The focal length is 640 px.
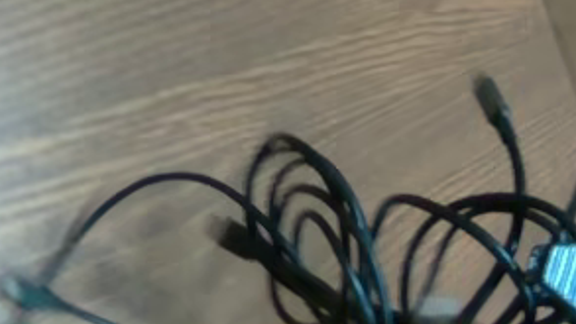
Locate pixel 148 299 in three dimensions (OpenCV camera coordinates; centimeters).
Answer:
(-9.0, 8.8, 40.9)

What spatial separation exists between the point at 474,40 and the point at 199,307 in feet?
1.51

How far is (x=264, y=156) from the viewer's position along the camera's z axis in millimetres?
493

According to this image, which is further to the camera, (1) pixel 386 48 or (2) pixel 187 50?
(1) pixel 386 48

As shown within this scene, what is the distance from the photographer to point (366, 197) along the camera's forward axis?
56.5cm

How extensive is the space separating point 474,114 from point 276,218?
1.018ft

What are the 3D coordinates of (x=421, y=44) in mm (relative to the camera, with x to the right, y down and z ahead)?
(133, -120, 658)

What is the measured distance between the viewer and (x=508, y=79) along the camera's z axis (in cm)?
76.4

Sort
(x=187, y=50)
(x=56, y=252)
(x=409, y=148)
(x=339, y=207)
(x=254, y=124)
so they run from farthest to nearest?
(x=409, y=148), (x=339, y=207), (x=254, y=124), (x=187, y=50), (x=56, y=252)

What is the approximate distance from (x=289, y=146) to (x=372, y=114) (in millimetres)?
111

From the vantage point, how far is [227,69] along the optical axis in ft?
1.58

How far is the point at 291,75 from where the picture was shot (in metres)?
0.53

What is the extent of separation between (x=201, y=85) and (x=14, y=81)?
13.9 centimetres

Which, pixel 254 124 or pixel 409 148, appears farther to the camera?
pixel 409 148

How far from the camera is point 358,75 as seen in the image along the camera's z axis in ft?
1.92

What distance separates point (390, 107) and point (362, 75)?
0.04m

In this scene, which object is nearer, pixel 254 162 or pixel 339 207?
pixel 254 162

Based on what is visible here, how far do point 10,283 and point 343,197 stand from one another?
27.7 centimetres

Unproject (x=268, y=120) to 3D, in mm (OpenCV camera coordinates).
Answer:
(-17, -33, 502)

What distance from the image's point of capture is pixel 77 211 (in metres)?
0.38

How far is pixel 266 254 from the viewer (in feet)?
1.54

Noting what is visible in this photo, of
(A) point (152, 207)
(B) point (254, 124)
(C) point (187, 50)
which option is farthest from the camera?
(B) point (254, 124)

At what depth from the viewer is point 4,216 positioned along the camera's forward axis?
35.2 cm
